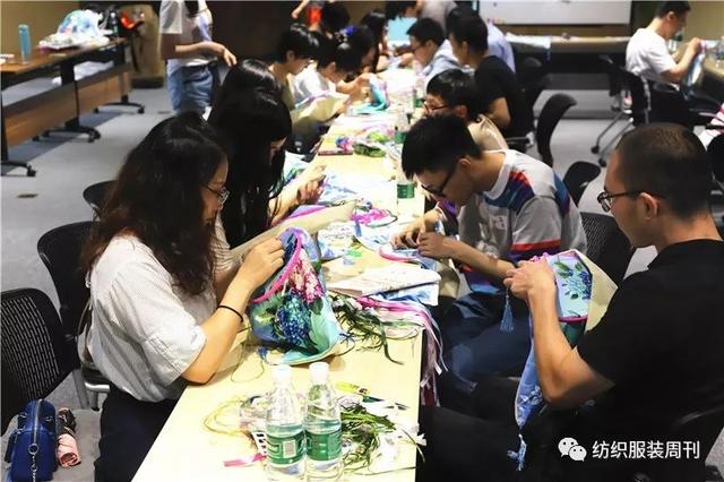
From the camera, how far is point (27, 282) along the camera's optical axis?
438 centimetres

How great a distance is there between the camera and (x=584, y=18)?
1075 cm

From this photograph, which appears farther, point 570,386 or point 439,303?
point 439,303

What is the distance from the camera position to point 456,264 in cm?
282

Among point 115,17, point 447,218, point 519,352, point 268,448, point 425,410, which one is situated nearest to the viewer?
point 268,448

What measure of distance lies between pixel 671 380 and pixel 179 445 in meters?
0.96

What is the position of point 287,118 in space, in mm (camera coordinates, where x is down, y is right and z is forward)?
(-402, -243, 2732)

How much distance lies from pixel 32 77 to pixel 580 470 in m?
6.45

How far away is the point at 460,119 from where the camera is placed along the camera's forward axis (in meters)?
2.72

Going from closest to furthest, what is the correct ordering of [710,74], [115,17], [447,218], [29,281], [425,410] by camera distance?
[425,410] → [447,218] → [29,281] → [710,74] → [115,17]

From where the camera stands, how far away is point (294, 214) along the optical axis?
2799 mm

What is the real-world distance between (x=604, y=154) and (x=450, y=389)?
16.4 ft

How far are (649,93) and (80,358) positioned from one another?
4.76 meters

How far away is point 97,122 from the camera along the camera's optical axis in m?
8.55

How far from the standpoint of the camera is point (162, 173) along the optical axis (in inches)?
75.2

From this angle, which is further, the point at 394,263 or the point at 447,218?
the point at 447,218

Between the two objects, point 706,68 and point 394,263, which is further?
point 706,68

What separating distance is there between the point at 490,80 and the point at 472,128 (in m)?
1.62

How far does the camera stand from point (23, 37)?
22.8ft

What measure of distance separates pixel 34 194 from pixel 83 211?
0.64 m

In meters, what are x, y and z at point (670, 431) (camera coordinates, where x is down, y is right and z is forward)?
(0.37, 0.60, 1.62)

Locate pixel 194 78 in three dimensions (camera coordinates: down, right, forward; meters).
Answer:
(-1.05, -1.09, 5.39)

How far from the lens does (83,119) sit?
28.6 feet
